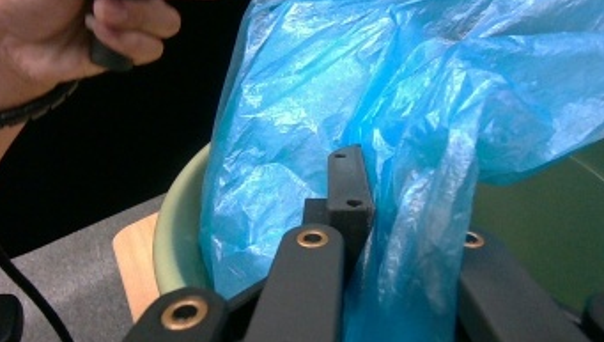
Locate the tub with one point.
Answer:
[592,206]

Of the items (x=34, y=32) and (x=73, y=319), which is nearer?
(x=34, y=32)

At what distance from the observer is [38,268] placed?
4.655ft

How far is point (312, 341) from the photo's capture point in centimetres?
5.0

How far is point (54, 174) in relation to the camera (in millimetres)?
1137

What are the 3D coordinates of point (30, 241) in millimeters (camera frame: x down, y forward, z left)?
(210, 1206, 806)

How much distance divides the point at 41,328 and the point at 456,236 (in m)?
1.455

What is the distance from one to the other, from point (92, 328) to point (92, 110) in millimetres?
629

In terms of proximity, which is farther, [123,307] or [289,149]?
[123,307]

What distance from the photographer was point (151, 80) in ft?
3.618

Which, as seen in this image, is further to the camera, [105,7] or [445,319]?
[105,7]

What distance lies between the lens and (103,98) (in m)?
1.077

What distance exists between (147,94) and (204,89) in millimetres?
158

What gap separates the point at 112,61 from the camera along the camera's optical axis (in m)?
0.245

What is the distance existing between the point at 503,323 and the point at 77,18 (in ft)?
0.897

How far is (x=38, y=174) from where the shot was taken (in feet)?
3.678

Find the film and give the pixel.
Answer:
[450, 64]

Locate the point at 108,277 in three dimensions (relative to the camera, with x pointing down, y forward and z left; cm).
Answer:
(35.0, 132.3, 63.5)

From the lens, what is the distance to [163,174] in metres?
1.260
